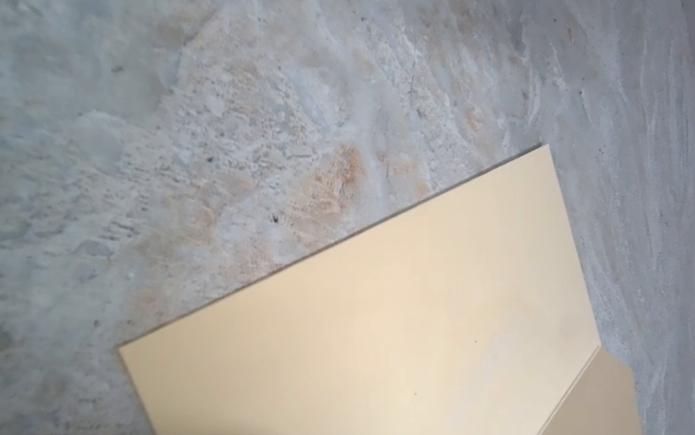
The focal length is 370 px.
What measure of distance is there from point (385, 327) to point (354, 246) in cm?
2.7

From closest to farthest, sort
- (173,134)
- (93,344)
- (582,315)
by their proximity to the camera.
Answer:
1. (93,344)
2. (173,134)
3. (582,315)

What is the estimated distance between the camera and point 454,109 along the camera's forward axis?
0.563 feet

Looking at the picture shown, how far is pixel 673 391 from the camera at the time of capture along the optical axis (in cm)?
28.8

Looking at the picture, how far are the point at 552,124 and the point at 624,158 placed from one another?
0.11 m

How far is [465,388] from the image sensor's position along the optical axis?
13.8 cm

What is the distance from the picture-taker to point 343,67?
13.4 centimetres

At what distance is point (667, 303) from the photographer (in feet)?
1.02

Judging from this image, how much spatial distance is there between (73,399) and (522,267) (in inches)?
7.08

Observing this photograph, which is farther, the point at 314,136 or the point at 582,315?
the point at 582,315

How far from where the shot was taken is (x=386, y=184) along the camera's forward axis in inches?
5.33

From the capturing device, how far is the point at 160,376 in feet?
0.24

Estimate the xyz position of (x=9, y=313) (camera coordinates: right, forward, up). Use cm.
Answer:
(-6.4, 6.1, -1.6)

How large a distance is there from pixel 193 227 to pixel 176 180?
0.01 m

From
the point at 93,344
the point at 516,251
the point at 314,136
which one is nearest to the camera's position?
the point at 93,344

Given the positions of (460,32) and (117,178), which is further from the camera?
(460,32)

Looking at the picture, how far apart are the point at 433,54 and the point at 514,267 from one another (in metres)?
0.09

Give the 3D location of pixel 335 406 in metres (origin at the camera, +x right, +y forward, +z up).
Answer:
(-0.004, 0.101, -0.051)

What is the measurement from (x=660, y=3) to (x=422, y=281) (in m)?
0.46

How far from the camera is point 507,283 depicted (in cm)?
17.1

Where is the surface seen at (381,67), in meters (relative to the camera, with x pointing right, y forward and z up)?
(0.011, 0.147, 0.049)

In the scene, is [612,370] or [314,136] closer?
[314,136]

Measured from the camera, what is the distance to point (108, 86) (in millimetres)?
83
